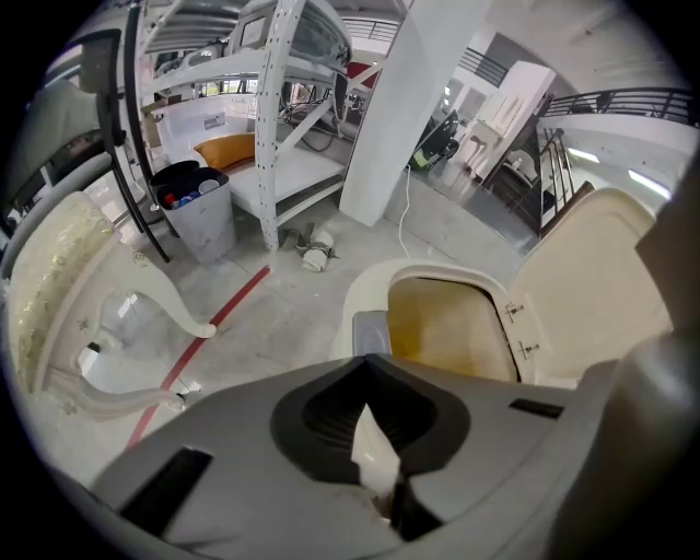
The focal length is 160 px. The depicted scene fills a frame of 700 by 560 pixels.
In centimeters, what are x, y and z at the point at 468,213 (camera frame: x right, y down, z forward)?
(53.5, -30.6, 69.9)

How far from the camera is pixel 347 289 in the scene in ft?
1.871

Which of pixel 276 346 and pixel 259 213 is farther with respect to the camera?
pixel 259 213

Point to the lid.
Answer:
[596, 286]

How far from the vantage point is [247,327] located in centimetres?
39.5

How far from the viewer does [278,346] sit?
39.9 centimetres

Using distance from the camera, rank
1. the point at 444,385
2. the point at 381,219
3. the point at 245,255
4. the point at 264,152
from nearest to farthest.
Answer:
the point at 444,385 < the point at 264,152 < the point at 245,255 < the point at 381,219

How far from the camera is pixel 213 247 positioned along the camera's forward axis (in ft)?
1.393

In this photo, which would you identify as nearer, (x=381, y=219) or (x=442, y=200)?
(x=442, y=200)

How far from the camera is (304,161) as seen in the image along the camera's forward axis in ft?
2.286

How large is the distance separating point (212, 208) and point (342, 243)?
0.482 metres

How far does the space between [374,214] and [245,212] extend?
593 millimetres

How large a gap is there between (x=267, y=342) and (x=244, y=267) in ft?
0.875

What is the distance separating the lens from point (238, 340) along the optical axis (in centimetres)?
36.9

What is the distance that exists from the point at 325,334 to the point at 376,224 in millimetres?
619

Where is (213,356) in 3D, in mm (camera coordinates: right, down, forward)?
(-381, 210, 323)

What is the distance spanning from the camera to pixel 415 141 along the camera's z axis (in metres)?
0.571

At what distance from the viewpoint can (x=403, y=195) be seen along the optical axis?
2.565ft
